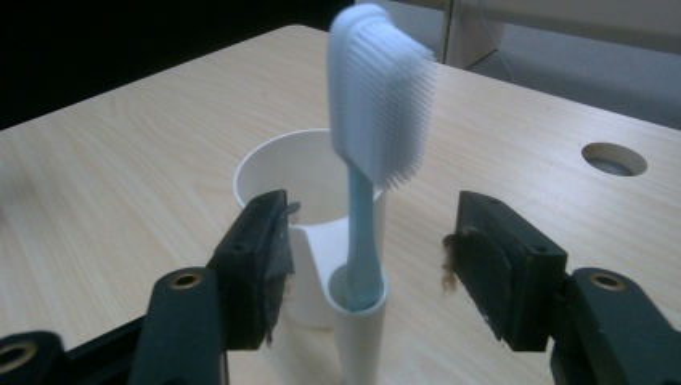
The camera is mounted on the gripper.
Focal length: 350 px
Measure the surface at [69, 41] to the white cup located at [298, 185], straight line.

Best guess: 46.4 centimetres.

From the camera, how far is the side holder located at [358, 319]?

Somewhere near 11.5 centimetres.

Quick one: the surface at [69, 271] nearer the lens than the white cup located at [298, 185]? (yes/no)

no

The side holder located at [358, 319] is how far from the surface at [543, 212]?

Roughly 21.2 centimetres in a straight line.

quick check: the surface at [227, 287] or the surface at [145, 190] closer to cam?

The surface at [227, 287] is nearer the lens.

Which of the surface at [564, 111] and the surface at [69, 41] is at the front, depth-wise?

The surface at [564, 111], it seems.

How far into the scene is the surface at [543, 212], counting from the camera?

It's 26.4 centimetres away.

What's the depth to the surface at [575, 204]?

It's roughly 26.7 centimetres from the lens.

